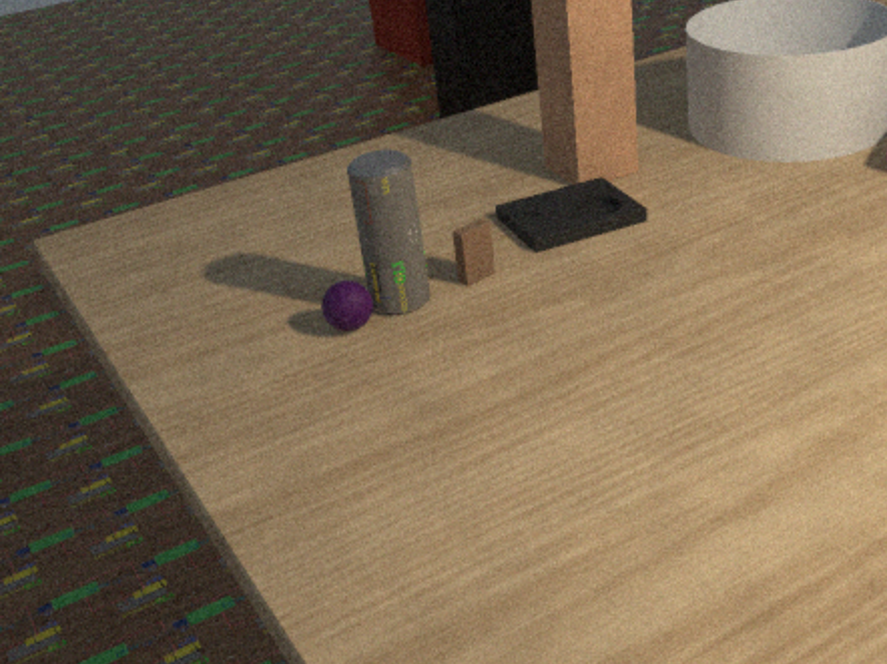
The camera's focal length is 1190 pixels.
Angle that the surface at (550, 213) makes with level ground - 1 deg
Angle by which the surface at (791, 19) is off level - 89 deg
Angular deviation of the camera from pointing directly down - 60 deg
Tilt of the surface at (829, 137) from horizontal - 89 deg
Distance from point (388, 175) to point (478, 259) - 13.5 cm
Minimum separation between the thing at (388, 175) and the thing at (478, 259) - 3.0 cm
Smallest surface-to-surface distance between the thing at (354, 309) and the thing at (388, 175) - 0.7 cm
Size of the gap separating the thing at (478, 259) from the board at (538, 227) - 5.0 cm
